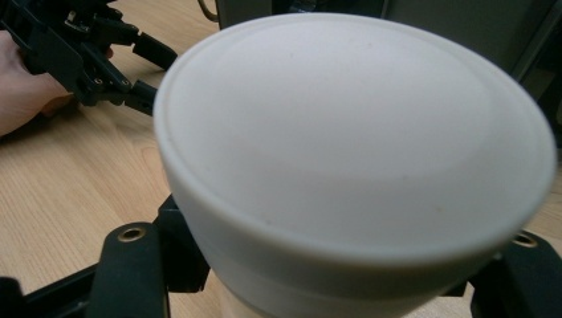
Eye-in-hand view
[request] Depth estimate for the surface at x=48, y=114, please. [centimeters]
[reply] 18.8 centimeters
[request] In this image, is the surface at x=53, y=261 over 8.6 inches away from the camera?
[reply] No
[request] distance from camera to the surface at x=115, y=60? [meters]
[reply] 0.255 meters
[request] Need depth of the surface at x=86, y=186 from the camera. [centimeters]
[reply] 15.1 centimeters
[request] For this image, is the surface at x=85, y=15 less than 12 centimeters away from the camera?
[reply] No
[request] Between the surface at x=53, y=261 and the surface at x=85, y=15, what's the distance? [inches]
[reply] 5.5 inches
